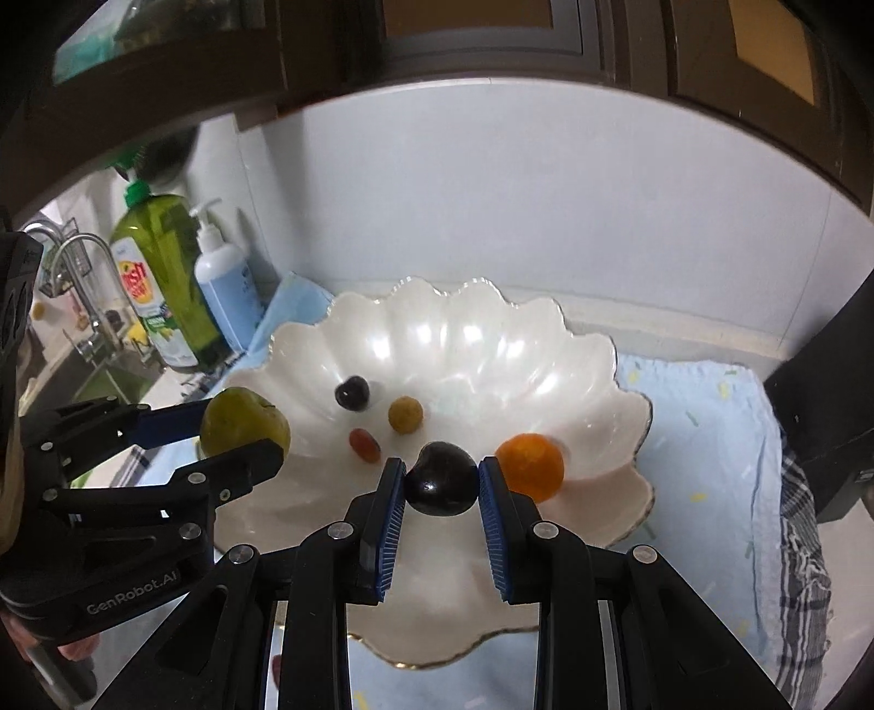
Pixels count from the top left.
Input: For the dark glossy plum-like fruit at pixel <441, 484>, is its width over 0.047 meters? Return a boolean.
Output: false
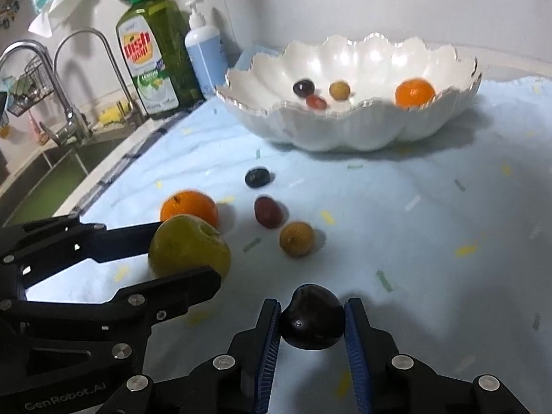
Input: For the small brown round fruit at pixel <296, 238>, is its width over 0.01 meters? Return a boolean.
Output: true
